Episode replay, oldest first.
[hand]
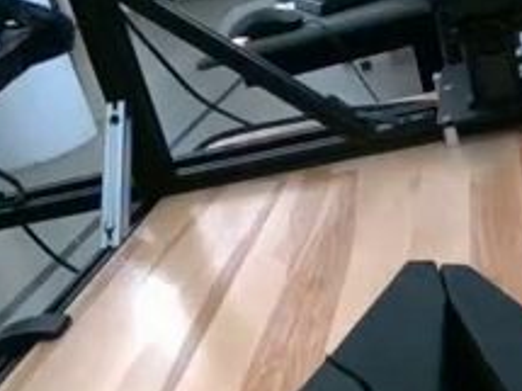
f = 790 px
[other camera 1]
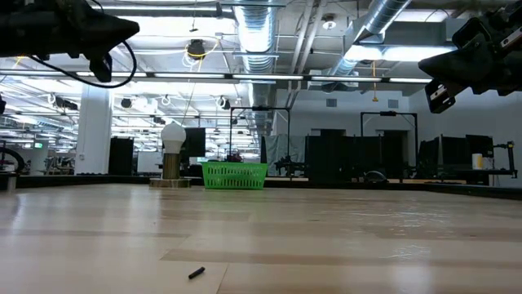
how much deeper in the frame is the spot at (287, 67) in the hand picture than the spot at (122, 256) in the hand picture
0.428 m
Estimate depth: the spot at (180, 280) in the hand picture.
0.625 m
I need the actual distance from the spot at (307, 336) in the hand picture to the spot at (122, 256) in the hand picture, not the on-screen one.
0.271 m
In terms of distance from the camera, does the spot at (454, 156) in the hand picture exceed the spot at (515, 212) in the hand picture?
yes
